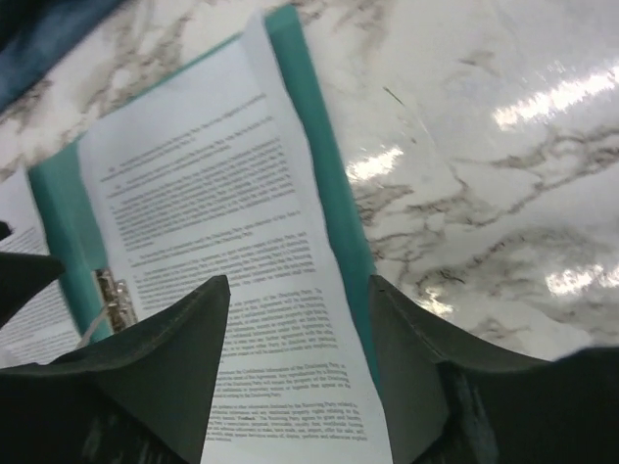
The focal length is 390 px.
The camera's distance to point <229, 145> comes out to 246 millimeters.
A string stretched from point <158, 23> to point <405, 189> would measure 202 millimeters.
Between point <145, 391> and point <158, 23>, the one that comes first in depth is point <145, 391>.
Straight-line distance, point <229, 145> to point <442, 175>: 132 millimeters.
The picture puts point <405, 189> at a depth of 200 millimeters.
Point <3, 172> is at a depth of 373 millimeters.
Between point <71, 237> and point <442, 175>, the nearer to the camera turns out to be point <442, 175>.
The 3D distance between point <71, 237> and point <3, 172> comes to 115 millimeters.
